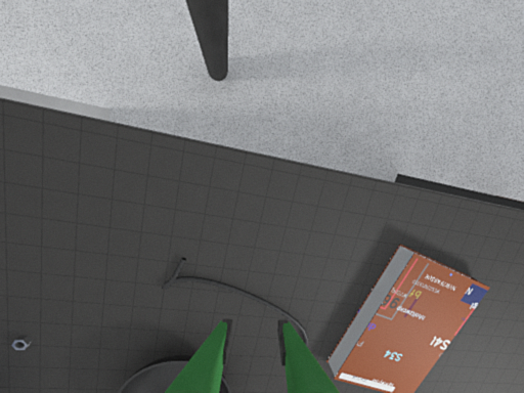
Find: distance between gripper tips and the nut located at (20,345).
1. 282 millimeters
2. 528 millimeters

1

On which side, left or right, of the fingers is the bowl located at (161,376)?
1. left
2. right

1

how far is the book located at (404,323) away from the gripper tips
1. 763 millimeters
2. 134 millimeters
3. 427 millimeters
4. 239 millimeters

4

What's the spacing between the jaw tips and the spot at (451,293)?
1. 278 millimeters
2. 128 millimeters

1

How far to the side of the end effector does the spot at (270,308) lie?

17 millimeters to the right

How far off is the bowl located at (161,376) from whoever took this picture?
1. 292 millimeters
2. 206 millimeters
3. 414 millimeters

1

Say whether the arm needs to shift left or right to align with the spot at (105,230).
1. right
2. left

2

